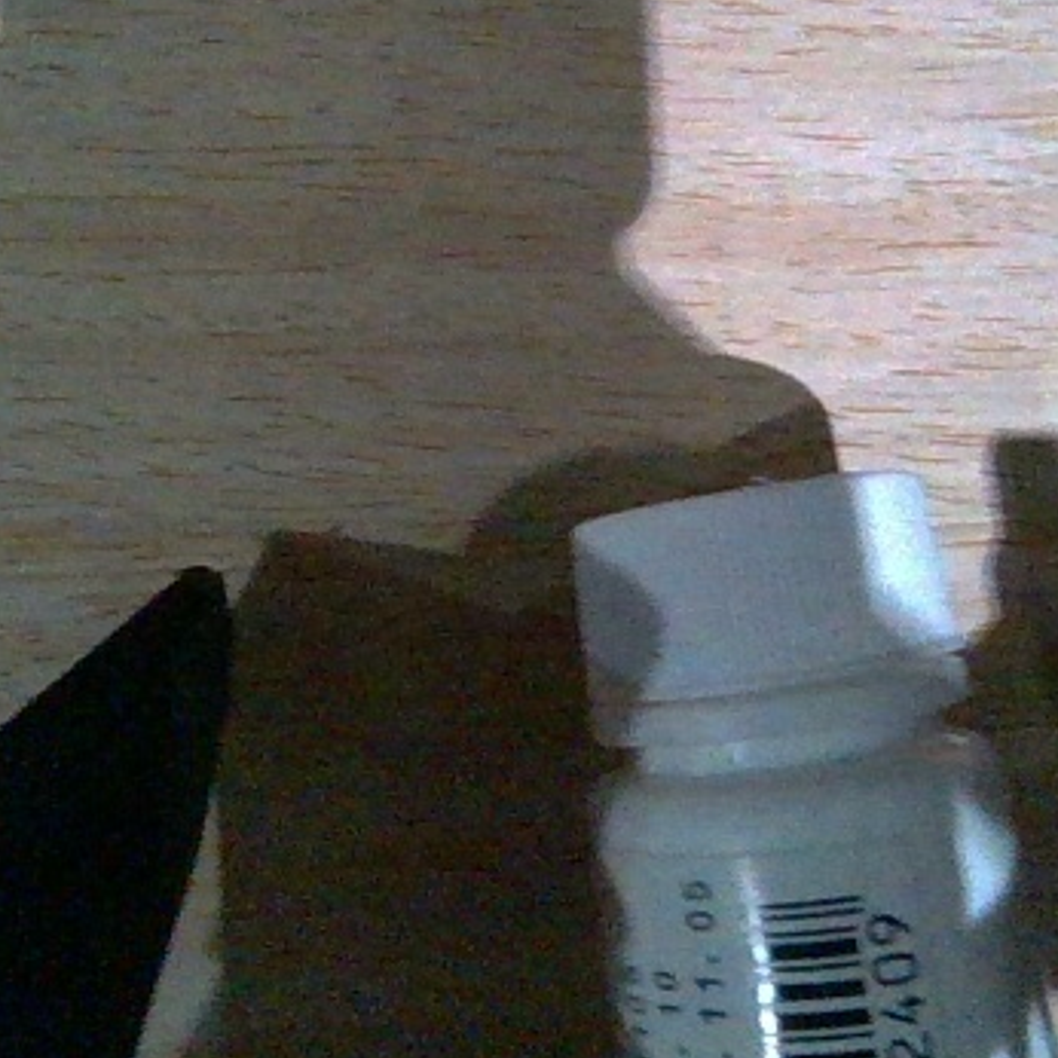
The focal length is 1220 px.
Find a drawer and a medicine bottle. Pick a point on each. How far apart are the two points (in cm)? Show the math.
Drawer: at (490, 77), depth: about 11.5 cm
Medicine bottle: at (796, 839), depth: about 8.1 cm
Gap across the image: about 6.3 cm
Depth gap = 11.5 - 8.1 = 3.4 cm
Distance = sqrt(gap across the image^2 + depth gap^2) = sqrt(6.3^2 + 3.4^2) = 7.2 cm
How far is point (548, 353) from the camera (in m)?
0.111
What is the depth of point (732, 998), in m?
0.080
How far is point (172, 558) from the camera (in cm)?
10.7
